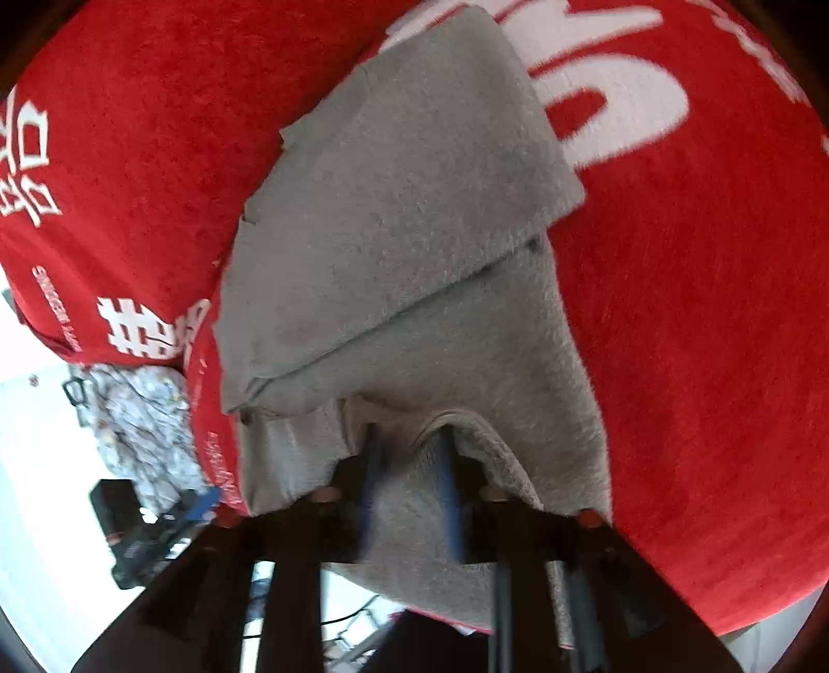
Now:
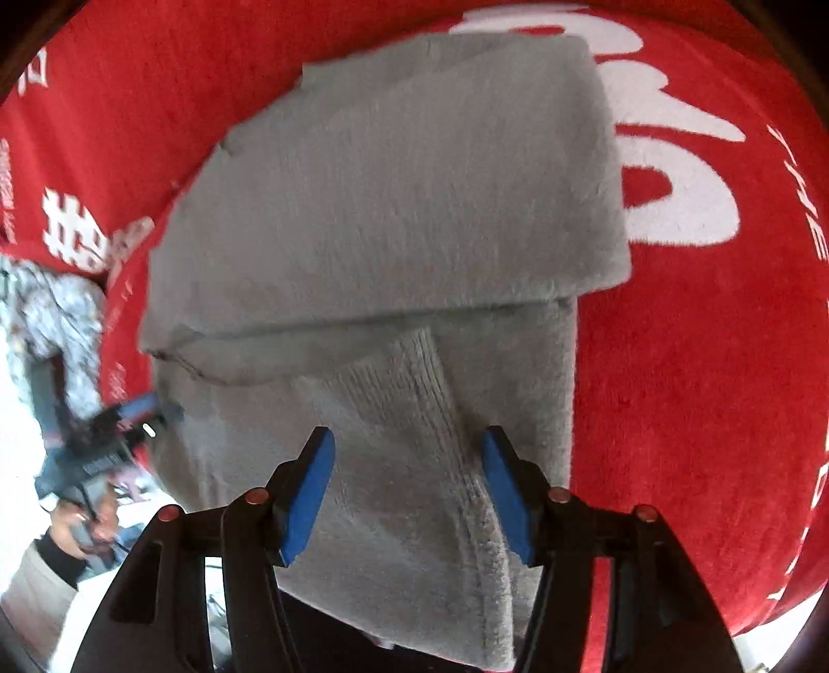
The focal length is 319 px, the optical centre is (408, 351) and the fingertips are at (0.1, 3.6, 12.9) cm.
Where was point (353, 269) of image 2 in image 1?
[363, 283]
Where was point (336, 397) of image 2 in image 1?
[380, 396]
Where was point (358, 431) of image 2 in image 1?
[403, 419]
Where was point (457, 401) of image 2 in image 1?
[475, 371]
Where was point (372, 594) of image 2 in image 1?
[445, 577]
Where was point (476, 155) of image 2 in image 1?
[424, 148]
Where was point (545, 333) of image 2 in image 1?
[524, 280]
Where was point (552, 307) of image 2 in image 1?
[522, 254]
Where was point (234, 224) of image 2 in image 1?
[272, 280]
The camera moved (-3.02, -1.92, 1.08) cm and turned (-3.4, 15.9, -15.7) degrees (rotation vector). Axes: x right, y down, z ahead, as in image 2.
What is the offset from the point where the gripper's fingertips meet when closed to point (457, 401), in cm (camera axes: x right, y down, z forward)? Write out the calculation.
Same point in image 1: (475, 371)
Lens distortion: small
Without the rotation = (475, 371) rotated by (3.4, -15.9, 15.7) degrees = (381, 357)
Disparity in x = 381 - 457 = -76 px
Pixels from centre = 381 - 408 = -27 px
Depth = (focal length × move right - pixels from centre × move ahead) / disparity = (319 × (-3.02) - (-27) × 1.08) / (-76) = (-963.38 - (-29.16)) / (-76) = -934.22 / (-76) = 12.3 cm
Right of the camera = (x - centre x) × depth / focal length = (457 - 408) × 12.3 / 319 = 1.9 cm
Down from the camera = (y - centre y) × depth / focal length = (401 - 351) × 12.3 / 319 = 1.9 cm
Offset = (right, down, depth) - fingertips = (1.9, 1.9, 12.3) - (0.1, 3.6, 12.9) = (1.8, -1.7, -0.6) cm
If I closed now, would that point be between the fingertips? maybe
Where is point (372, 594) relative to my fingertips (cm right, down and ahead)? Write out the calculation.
Same point in image 1: (445, 577)
Lens distortion: too large to triangulate
Estimated depth ≈ 14.3 cm
Right of the camera ≈ -2.0 cm
Down from the camera ≈ 14.0 cm
Offset = (right, down, depth) - fingertips = (-2.0, 14.0, 14.3) - (0.1, 3.6, 12.9) = (-2.1, 10.4, 1.4) cm
If I closed now, would that point be between the fingertips? no
